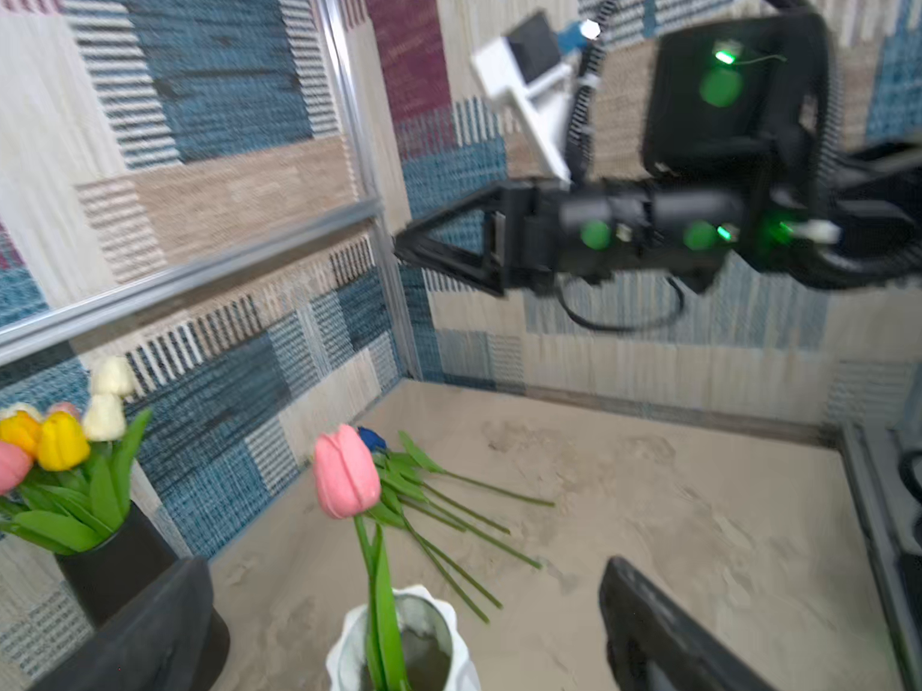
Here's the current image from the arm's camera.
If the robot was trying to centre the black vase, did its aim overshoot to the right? yes
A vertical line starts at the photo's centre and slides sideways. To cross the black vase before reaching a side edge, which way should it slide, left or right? left
